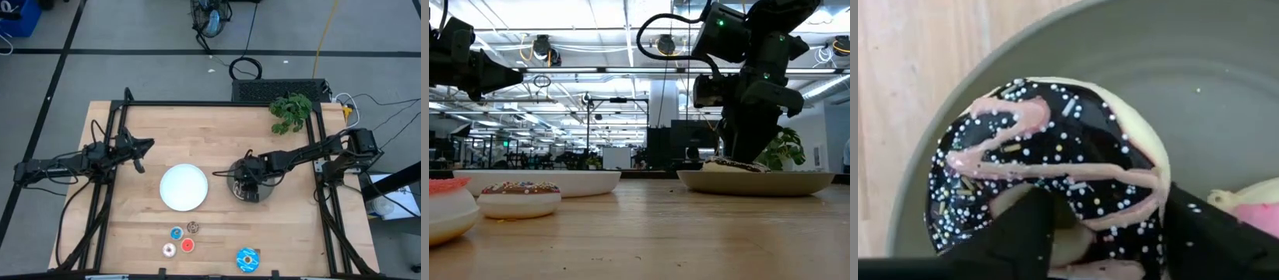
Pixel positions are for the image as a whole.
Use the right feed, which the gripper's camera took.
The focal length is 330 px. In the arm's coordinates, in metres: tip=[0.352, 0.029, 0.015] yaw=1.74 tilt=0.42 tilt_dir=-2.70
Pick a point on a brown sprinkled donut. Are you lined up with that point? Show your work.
Brown sprinkled donut: at (1050, 172)
Going straight down, the gripper lands at: (1104, 193)
Error right in the image ≈ -0.014 m
Error up in the image ≈ 0.008 m
Image right, in the arm's axes = (cos(yaw), sin(yaw)) = (cos(1.74), sin(1.74)) = (-0.168, 0.986)
Image up, in the arm's axes = (-sin(yaw), cos(yaw)) = (-0.986, -0.168)
Move = error right × image right + error up × image up = -0.014 × (-0.168, 0.986) + 0.008 × (-0.986, -0.168) = (-0.006, -0.015) m
New position = tip + move = (0.352, 0.029) + (-0.006, -0.015) = (0.346, 0.014) m
Distance to move = √((-0.006)² + (-0.015)²) = 0.016 m
Lined up (within 0.02 m)? 0.016 < 0.02, so yes
